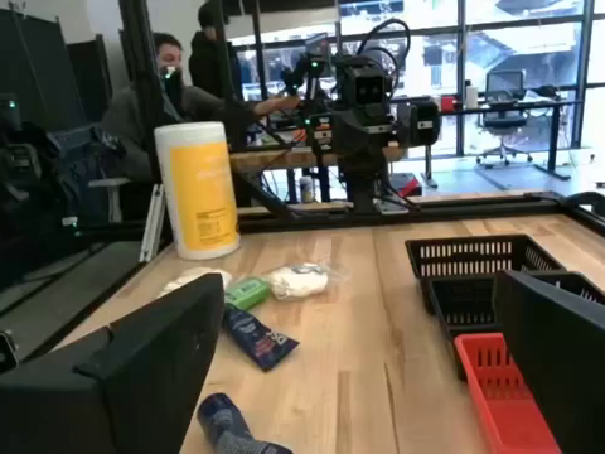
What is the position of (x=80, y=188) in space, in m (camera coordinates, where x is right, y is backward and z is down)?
(-0.463, -0.889, -0.080)

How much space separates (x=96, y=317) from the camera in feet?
1.752

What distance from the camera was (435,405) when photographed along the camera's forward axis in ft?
1.061

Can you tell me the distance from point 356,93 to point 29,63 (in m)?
2.915

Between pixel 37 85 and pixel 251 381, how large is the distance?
122.31 inches

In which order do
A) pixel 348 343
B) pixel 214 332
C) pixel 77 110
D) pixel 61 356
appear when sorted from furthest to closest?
1. pixel 77 110
2. pixel 348 343
3. pixel 214 332
4. pixel 61 356

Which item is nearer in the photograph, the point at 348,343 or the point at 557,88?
the point at 348,343

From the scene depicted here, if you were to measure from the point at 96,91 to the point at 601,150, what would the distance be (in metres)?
4.629

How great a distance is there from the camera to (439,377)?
0.355 metres

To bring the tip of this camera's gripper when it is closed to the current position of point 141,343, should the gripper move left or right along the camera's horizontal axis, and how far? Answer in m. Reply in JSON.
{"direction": "left", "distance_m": 0.045}

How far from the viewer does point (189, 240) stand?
0.673 metres

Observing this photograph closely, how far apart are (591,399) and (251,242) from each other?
689 mm

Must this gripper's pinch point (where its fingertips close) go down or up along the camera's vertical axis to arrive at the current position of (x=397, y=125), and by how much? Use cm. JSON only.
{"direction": "up", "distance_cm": 16.3}

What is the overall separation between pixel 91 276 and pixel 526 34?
4370mm

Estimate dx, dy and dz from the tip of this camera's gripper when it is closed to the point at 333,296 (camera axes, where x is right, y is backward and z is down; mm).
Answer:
(21, -410, 69)

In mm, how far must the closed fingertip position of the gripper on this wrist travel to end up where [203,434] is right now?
276

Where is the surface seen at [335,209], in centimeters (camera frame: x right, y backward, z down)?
(6.7, -81.0, -3.4)

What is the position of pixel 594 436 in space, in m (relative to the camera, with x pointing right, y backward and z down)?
(0.054, -0.071, 0.039)

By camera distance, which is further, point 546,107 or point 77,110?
point 546,107

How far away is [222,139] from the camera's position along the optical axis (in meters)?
0.660

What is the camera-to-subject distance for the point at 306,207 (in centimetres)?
85.9

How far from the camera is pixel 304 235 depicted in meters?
0.755

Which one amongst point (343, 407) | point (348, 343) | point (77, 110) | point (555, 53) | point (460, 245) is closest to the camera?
point (343, 407)

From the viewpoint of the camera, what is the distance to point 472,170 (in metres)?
4.105

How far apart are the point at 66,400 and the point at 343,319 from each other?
428 millimetres

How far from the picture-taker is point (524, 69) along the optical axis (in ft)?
12.553
